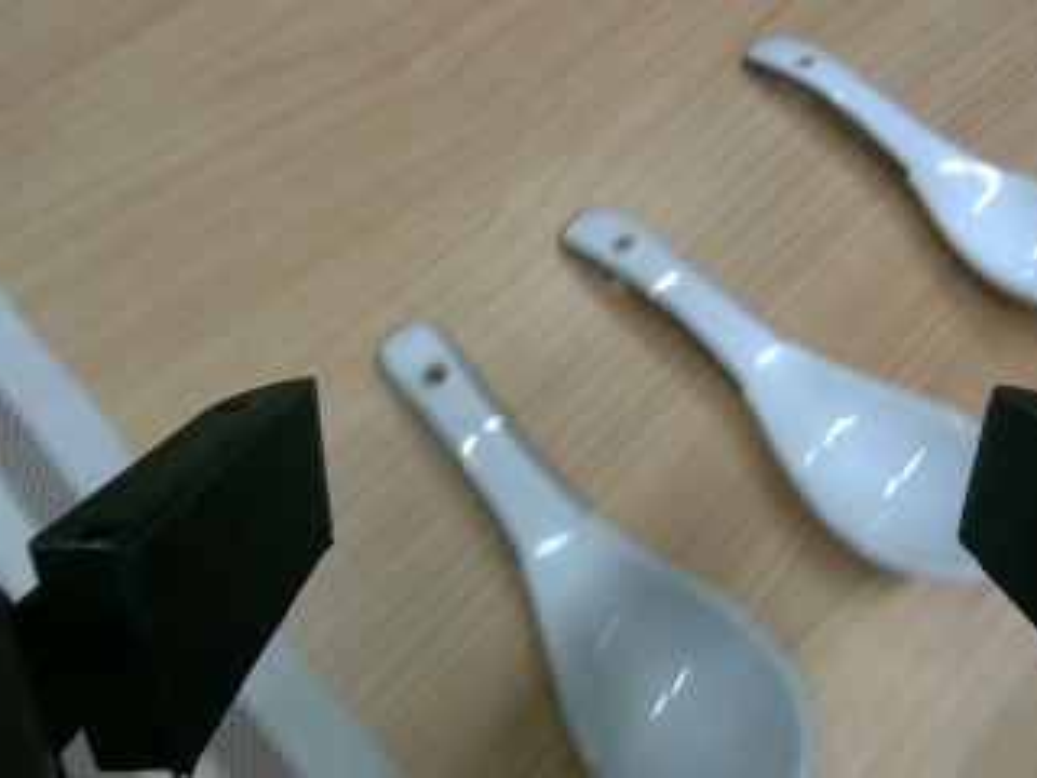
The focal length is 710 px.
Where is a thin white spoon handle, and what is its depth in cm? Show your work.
Pixel: (607, 235)
Edges: (658, 307), (690, 266)
Apparent span = sqrt((690 - 658)^2 + (307 - 266)^2) = 52 px
Actual span ≈ 1.4 cm
Distance from the camera = focal length * actual span / apparent span = 710 * 1.4 / 52 = 19.1 cm
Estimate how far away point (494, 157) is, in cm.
21.2
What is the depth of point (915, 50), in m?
0.235
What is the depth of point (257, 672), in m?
0.153
